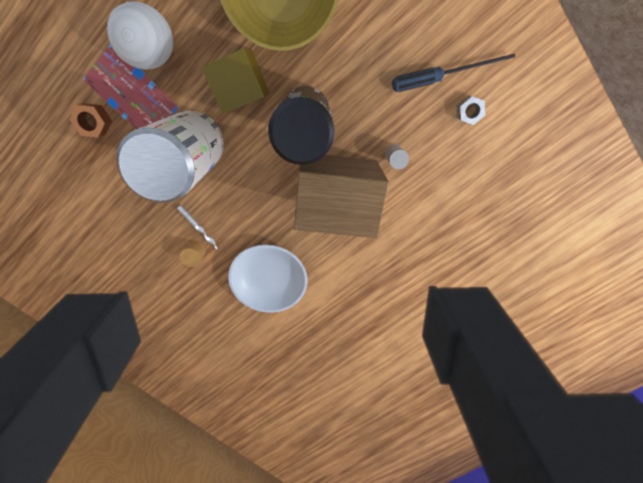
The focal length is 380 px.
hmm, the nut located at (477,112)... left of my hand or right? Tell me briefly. The nut located at (477,112) lies to the gripper's right.
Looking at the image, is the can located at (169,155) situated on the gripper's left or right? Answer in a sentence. With respect to the fingers, the can located at (169,155) is located on the left.
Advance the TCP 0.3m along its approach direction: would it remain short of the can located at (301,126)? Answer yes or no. no
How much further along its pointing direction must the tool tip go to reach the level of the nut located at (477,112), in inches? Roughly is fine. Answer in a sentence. The nut located at (477,112) lies ahead of the gripper tips, along the gripper axis, by 13in.
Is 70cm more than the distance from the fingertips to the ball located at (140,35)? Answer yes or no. yes
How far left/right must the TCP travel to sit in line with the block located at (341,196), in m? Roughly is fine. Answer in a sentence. With respect to the gripper tips, the lateral displacement of the block located at (341,196) is 0.04m right.
